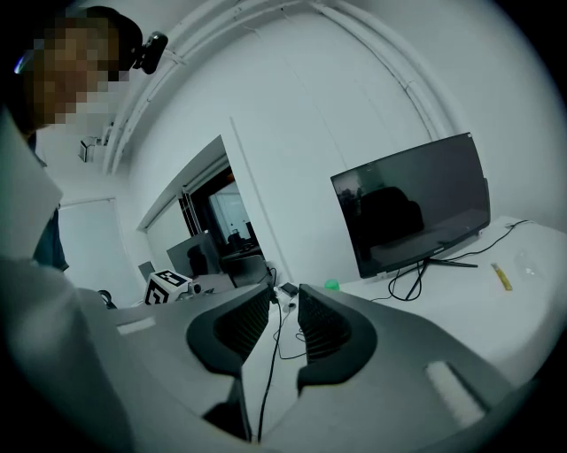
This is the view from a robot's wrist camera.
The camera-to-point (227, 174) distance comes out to 100.2 centimeters.
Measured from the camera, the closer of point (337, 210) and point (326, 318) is point (326, 318).
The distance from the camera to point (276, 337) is 40.4 centimeters.
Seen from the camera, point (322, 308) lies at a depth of 7.0 centimeters.
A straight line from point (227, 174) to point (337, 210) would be 87.9 centimeters long.
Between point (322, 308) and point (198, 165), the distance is 121.1 centimeters.
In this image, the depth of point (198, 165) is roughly 91.2 centimeters.
